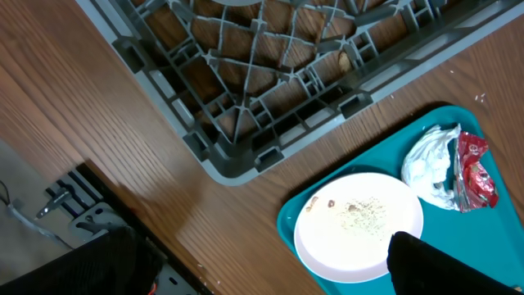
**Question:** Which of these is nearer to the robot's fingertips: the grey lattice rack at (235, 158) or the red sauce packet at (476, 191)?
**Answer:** Closer one's the grey lattice rack.

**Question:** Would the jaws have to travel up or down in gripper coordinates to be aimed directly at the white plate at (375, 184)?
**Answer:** For pointing at the white plate at (375, 184), the required vertical shift in the gripper frame is down.

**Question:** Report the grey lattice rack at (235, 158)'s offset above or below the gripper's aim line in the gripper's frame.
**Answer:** The gripper should go 6.9 centimetres down.

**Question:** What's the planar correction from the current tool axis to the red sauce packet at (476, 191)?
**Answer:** It's 30.1 centimetres right and 14.6 centimetres down in the gripper's frame.

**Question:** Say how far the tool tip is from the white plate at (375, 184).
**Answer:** 31.8 centimetres, roughly.

